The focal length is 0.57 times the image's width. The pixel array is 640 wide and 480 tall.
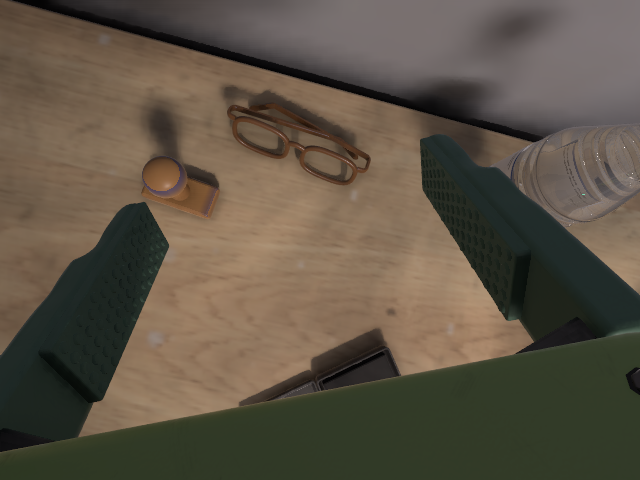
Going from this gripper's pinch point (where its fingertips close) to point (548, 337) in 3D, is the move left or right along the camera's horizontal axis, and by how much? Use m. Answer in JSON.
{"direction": "right", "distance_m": 0.053}

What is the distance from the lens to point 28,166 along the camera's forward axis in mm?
332

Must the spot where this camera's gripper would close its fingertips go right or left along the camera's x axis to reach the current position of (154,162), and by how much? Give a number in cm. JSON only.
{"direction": "left", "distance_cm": 10.9}

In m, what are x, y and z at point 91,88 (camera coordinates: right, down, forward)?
(-0.213, -0.141, 0.346)

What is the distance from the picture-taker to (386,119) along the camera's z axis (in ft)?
1.237

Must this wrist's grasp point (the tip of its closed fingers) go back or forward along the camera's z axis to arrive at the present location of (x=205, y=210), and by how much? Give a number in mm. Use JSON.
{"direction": "forward", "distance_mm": 185}

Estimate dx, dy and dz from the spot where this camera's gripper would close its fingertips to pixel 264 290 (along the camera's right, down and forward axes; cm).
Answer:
(-3.9, 6.4, 20.0)

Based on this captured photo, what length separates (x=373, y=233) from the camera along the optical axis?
0.363m

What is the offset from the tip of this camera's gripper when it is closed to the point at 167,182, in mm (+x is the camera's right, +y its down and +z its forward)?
(-99, -25, 128)

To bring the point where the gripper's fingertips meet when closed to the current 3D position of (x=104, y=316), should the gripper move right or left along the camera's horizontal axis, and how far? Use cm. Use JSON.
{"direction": "left", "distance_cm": 4.8}

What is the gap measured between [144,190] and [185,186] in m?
0.059

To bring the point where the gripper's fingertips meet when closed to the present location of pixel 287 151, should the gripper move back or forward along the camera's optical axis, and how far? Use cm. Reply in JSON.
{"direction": "forward", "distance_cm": 19.5}

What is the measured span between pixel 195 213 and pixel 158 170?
0.219 feet

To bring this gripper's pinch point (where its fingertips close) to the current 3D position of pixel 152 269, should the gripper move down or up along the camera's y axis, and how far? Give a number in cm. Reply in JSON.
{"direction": "down", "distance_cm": 2.8}

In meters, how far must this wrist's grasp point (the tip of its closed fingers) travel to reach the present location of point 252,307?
0.218

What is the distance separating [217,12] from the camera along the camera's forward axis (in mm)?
334

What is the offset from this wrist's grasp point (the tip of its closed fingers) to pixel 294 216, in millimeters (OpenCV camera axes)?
(-11, -5, 211)

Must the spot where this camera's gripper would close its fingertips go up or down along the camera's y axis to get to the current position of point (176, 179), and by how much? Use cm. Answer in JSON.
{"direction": "up", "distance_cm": 2.8}

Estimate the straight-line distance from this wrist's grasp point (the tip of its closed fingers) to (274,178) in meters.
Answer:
0.219
